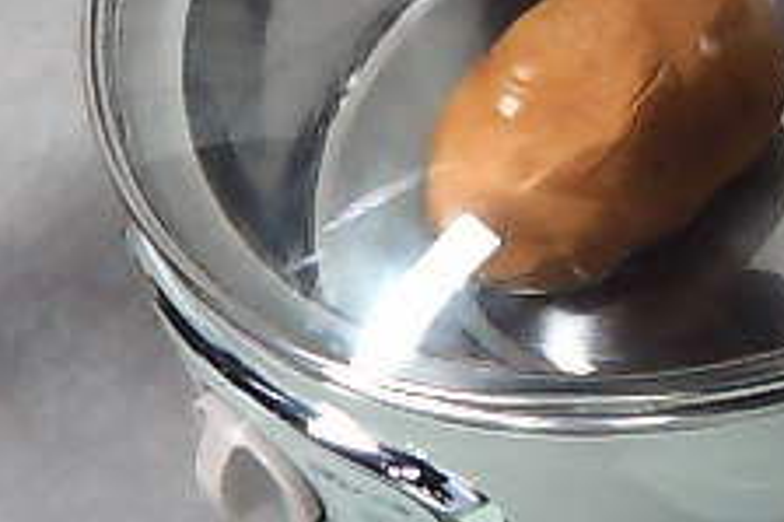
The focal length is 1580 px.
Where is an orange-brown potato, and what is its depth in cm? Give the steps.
Position in the image: (610, 120)
Opposite edges: (522, 12), (694, 219)
Size in pixels = √((694 - 522)² + (219 - 12)²) = 269 px
Actual size ≈ 6.2 cm
Depth = focal length × actual size / size in pixels = 1580 × 6.2 / 269 = 36.4 cm
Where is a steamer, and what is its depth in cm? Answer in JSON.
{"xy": [740, 513], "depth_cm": 29.5}
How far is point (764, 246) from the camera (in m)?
0.391
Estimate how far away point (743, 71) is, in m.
0.357
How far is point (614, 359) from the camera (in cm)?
38.6
